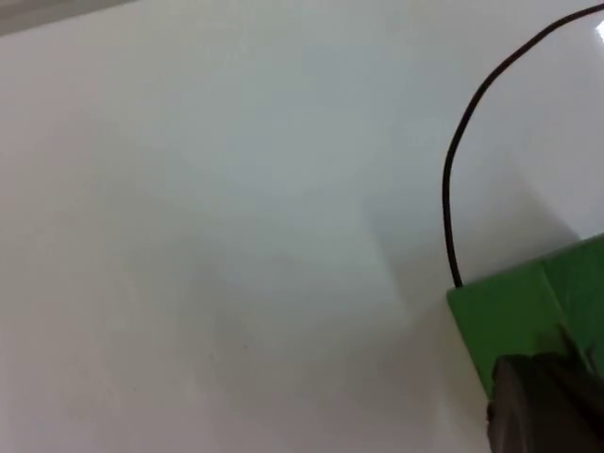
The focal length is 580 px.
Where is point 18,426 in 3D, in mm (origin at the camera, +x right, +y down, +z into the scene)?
(-71, 47, 145)

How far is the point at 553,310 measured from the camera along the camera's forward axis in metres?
0.12

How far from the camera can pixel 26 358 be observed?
14.9 centimetres

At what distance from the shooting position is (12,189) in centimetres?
15.8

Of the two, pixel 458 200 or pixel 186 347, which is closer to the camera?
pixel 186 347

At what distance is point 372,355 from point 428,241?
38 mm

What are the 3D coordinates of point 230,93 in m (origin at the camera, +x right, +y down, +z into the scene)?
(-0.023, -0.043, 0.174)

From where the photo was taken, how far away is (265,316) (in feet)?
0.53

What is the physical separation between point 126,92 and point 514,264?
12.5cm

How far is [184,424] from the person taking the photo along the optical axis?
0.15 metres

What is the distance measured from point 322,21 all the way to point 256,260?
8.0 centimetres

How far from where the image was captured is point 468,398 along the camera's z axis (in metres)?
0.16

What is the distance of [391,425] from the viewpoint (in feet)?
0.52

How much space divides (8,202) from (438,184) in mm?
123

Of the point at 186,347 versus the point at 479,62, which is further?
the point at 479,62

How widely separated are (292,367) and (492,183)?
0.275ft

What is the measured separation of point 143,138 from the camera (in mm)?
167

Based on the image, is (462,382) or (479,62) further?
(479,62)

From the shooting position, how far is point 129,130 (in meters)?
0.17

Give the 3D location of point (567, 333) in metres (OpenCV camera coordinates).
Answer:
(0.053, 0.020, 0.118)

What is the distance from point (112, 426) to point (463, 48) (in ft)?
0.51
